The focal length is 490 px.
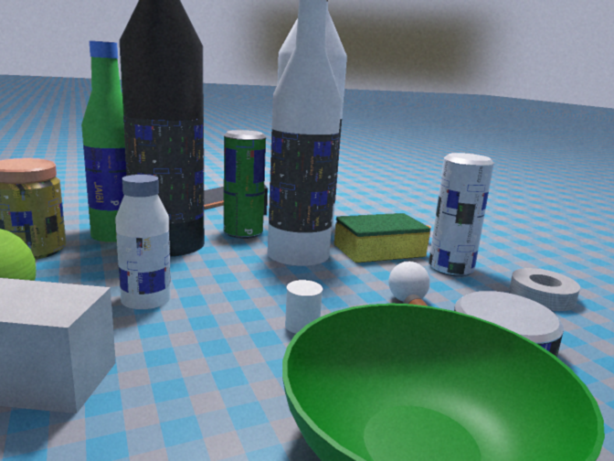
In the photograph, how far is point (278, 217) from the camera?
1.844 ft

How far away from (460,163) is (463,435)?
0.301m

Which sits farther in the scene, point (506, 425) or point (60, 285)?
point (60, 285)

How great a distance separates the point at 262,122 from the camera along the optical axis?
1.929 m

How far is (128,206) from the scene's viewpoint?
0.427 meters

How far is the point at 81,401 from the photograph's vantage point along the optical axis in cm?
32.1

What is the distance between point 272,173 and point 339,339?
25.8cm

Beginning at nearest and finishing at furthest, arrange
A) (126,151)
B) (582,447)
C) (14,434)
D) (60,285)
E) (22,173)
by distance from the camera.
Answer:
(582,447) → (14,434) → (60,285) → (22,173) → (126,151)

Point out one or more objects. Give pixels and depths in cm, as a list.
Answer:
- bottle (142,244): 43.1 cm
- jar (27,203): 51.6 cm
- block (29,344): 30.2 cm

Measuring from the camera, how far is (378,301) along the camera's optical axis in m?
0.495

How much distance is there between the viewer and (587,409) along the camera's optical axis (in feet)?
0.890

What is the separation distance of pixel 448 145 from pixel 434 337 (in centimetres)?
133.0

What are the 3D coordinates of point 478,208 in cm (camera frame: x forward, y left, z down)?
(53.9, -18.6, -2.4)

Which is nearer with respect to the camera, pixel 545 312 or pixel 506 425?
pixel 506 425

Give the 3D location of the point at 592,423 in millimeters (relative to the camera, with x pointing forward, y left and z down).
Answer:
(261, -150, 101)

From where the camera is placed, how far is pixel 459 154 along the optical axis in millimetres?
560

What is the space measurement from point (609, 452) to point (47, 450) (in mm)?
341

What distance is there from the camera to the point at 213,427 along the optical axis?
31.1cm
